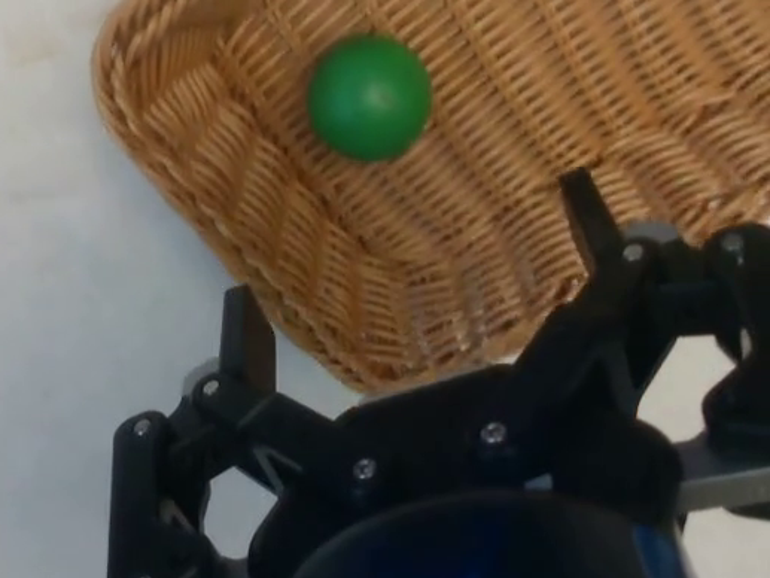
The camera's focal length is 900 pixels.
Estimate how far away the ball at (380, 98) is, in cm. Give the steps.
Real size ≈ 4.4 cm
Edge pixels: (309, 98), (431, 98)
Size in the image = 431 - 309 = 122 px
Depth = focal length * real size / size in the image = 900 * 4.4 / 122 = 32.5 cm
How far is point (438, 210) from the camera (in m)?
0.374
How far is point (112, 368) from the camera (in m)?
0.448
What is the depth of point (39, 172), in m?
0.390
